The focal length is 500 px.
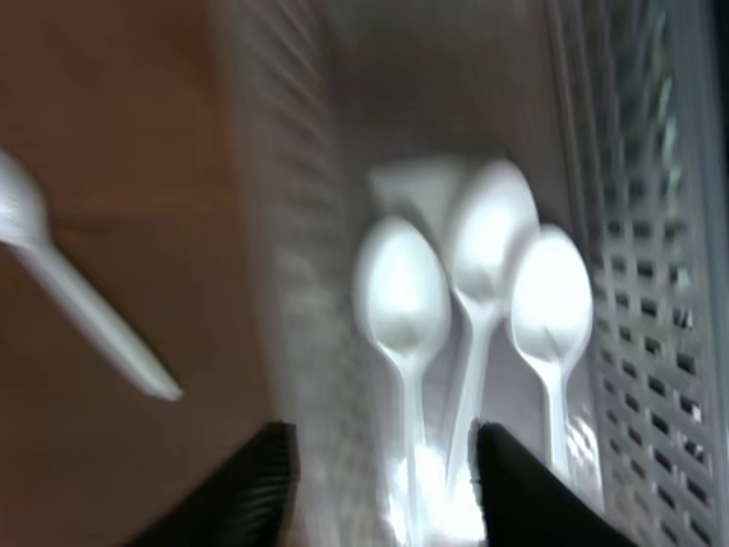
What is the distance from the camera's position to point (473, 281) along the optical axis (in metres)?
0.233

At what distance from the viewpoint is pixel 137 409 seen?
25.6cm

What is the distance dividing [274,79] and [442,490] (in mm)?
215

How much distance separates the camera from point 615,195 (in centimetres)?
19.2

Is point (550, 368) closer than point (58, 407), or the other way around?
point (550, 368)

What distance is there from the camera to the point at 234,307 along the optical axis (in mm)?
247

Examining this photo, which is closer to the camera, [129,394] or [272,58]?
[272,58]

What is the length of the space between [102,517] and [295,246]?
17.9cm

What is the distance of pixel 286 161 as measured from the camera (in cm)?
23.9

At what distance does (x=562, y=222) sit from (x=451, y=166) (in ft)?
0.189

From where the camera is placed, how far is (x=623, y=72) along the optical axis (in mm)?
174

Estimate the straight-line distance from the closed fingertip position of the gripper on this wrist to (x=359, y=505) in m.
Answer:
0.174

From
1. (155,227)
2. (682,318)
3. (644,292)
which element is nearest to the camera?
(682,318)

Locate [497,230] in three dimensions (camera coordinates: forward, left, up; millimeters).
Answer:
(229, -62, 20)

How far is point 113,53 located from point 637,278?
0.846ft

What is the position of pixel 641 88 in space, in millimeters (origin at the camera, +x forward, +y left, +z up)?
(163, -94, 62)

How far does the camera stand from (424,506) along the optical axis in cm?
24.3

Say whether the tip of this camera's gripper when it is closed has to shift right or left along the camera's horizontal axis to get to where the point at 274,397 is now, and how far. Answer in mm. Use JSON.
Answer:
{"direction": "left", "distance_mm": 47}

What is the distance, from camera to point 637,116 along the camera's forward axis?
16.7 cm

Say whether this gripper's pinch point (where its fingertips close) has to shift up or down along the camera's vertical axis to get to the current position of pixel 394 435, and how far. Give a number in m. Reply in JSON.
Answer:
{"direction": "down", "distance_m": 0.046}

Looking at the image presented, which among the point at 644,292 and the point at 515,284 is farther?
the point at 515,284

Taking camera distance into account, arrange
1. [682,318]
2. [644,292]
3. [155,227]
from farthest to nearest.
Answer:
[155,227]
[644,292]
[682,318]

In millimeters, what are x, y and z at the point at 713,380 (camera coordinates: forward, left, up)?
(141, -103, -32)

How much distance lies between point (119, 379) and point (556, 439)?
0.725 ft

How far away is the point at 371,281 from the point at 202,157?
0.336 feet

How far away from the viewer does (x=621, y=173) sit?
0.604ft

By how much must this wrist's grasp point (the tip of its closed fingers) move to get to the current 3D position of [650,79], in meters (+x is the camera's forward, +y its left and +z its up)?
(0.061, -0.091, 0.097)
